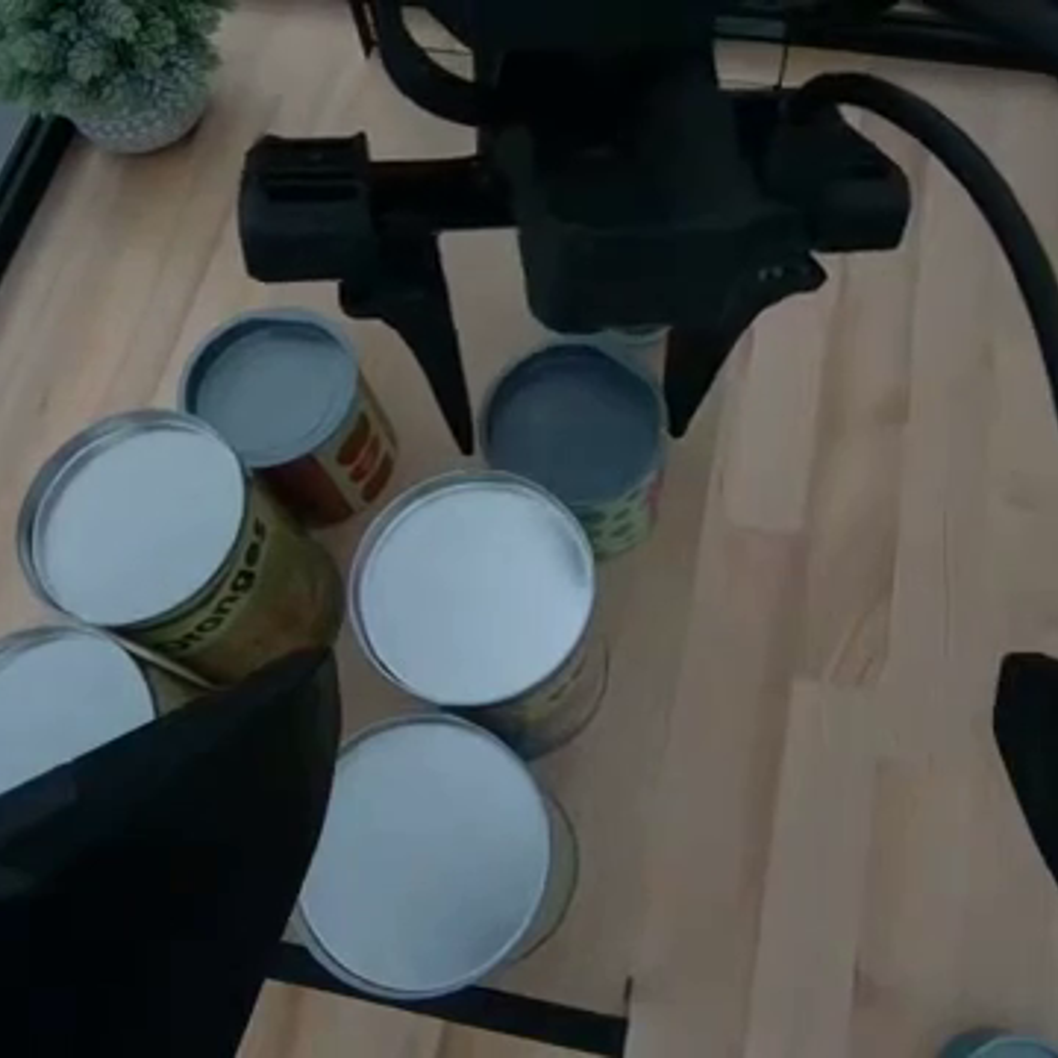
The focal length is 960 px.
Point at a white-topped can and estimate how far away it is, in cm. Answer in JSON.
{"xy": [471, 562], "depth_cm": 26.9}
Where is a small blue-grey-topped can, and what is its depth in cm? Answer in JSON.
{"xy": [571, 409], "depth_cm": 33.4}
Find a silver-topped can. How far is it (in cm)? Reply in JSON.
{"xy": [54, 692], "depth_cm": 25.9}
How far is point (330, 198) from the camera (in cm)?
24.0
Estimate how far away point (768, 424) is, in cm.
54.5
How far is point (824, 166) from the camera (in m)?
0.250
